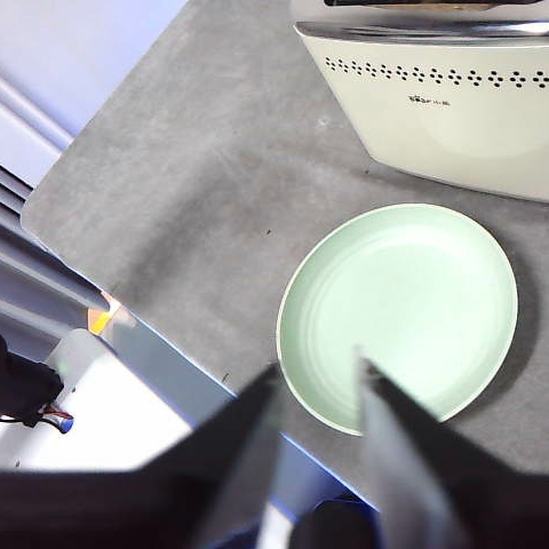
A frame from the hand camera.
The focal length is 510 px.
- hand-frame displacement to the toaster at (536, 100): right: 13 centimeters, up: 6 centimeters, forward: 21 centimeters
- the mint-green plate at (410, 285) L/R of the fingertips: right
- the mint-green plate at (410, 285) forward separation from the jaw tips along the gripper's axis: 28 centimeters
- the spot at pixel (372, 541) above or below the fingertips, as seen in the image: below
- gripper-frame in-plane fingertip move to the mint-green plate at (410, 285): right: 7 centimeters, down: 9 centimeters
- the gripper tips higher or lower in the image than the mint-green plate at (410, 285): lower
